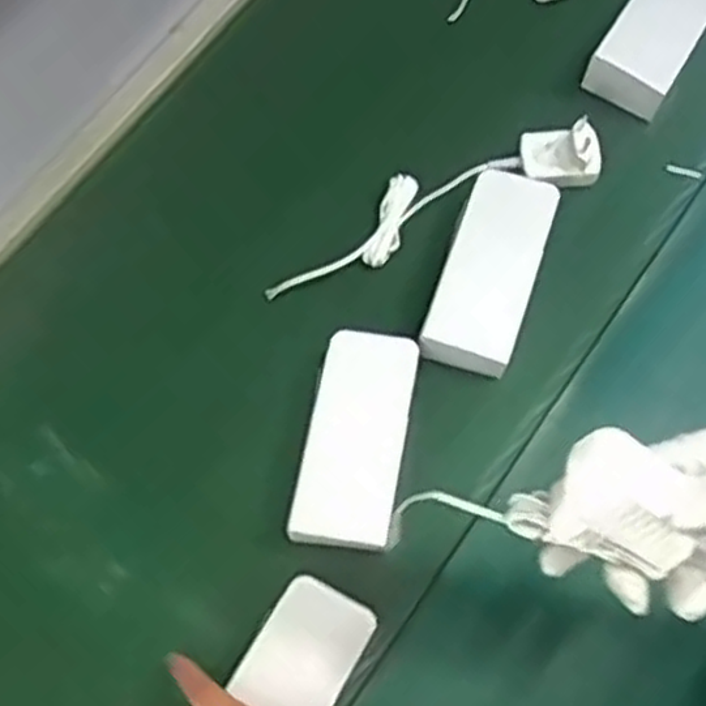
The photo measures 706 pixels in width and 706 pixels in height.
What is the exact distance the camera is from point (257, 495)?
25.61 inches

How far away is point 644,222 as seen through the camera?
0.70 meters

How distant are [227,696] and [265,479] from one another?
153 millimetres

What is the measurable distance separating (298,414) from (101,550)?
161 millimetres

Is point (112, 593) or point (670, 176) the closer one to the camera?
point (112, 593)

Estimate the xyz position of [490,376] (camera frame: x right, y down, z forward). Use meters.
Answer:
(0.099, 0.017, 0.649)

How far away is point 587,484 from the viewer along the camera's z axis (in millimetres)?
366

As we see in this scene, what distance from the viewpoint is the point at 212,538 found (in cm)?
64.6

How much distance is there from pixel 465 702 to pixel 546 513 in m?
0.30

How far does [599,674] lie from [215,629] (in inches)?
10.58

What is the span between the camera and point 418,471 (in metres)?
0.62

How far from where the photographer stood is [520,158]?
0.70 meters

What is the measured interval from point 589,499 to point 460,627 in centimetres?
30.7

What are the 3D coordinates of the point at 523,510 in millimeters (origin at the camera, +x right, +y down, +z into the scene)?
(76, 70, 397)

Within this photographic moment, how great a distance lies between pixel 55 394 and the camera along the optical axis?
31.88 inches

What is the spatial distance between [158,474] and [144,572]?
2.70 inches

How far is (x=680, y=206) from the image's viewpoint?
711 mm

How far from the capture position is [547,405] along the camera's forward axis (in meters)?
0.67

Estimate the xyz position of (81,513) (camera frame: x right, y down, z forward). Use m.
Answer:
(-0.184, 0.112, 0.660)
